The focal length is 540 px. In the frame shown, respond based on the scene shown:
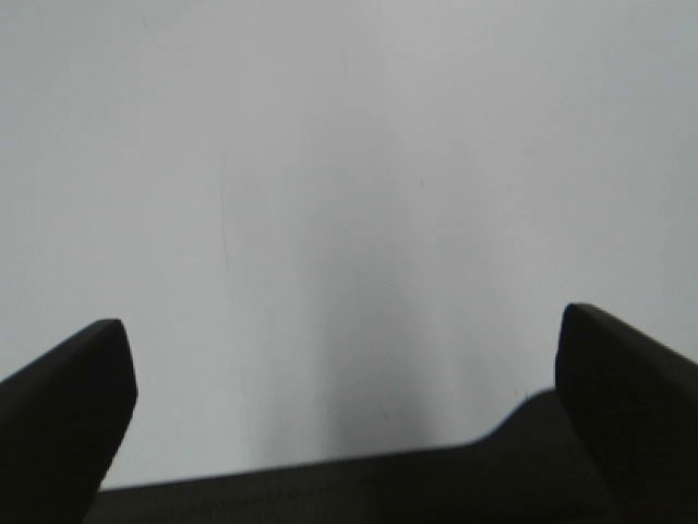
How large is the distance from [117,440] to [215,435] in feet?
0.602

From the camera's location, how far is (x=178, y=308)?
0.320 m

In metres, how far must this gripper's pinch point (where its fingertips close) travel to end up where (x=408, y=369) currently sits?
0.175

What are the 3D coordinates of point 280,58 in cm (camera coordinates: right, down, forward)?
(-4.4, -11.9, 35.9)

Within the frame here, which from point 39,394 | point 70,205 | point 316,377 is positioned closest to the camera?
point 39,394

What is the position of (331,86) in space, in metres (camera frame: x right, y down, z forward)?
(-0.011, -0.100, 0.355)

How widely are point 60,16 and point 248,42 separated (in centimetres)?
12.6

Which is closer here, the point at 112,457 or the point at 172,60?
the point at 112,457

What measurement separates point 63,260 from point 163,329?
0.075 metres

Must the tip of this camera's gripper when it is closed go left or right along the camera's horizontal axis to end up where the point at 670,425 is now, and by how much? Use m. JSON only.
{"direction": "right", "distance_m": 0.051}

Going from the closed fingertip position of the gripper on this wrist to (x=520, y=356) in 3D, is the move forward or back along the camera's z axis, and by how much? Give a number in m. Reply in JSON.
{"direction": "forward", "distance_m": 0.162}

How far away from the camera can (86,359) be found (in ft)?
0.333

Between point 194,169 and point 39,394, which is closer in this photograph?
point 39,394

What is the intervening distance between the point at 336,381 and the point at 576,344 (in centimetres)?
19.3

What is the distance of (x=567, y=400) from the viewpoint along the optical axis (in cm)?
11.9

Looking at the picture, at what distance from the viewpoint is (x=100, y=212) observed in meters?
0.334

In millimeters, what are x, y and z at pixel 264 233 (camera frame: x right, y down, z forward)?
(-51, -3, 329)

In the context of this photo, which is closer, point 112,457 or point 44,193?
point 112,457

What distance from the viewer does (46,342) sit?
0.311m

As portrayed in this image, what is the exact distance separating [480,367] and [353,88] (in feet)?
0.631

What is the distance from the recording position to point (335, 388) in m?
0.290

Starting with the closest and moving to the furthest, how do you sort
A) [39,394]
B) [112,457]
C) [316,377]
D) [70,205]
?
[39,394]
[112,457]
[316,377]
[70,205]

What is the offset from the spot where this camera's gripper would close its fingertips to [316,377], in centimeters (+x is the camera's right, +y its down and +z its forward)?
(-1.6, 4.4, 17.2)

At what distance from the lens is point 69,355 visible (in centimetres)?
9.9

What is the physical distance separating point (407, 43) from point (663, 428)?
31.9cm

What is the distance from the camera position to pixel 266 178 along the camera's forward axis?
13.42 inches

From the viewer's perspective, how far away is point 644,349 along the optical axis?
0.096m
